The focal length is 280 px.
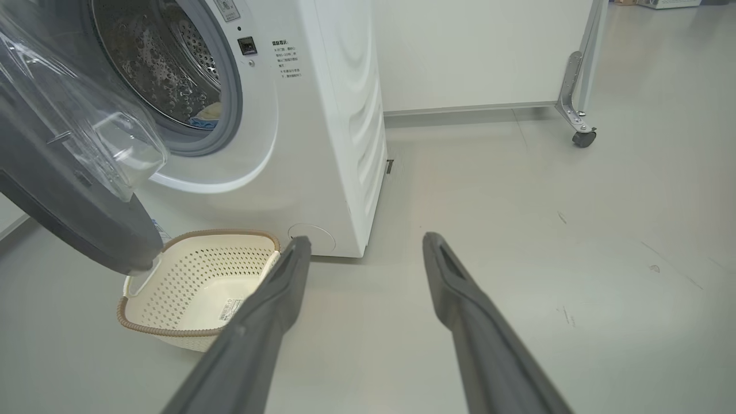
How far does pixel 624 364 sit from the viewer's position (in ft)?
1.415

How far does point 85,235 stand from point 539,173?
93.6cm

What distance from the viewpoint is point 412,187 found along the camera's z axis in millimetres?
844

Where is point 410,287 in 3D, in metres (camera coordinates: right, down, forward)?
(0.092, 0.171, 0.595)

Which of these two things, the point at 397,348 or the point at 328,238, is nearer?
the point at 397,348

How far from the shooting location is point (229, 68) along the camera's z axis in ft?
1.315

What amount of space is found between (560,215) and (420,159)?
42.7cm

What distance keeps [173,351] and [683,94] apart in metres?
1.786

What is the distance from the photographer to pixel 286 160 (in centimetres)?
48.2

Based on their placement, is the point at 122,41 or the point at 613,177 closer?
the point at 122,41

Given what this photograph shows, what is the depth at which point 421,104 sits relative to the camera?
102.1 centimetres

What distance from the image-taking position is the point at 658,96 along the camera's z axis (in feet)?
3.331

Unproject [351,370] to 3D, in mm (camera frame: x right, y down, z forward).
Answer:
(-27, 284, 493)

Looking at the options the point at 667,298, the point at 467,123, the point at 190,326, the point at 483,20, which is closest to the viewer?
the point at 667,298

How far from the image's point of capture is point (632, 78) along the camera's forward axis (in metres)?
1.153

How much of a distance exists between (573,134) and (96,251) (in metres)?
1.117

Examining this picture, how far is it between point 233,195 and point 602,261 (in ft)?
2.485

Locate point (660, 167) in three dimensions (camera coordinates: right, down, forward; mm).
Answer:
(798, -105, 747)

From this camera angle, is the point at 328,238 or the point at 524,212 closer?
the point at 328,238

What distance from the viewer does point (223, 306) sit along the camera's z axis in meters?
0.629

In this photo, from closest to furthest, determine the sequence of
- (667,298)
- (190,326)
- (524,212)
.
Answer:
1. (667,298)
2. (190,326)
3. (524,212)

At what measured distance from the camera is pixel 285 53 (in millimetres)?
361

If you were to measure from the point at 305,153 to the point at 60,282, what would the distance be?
35.41 inches
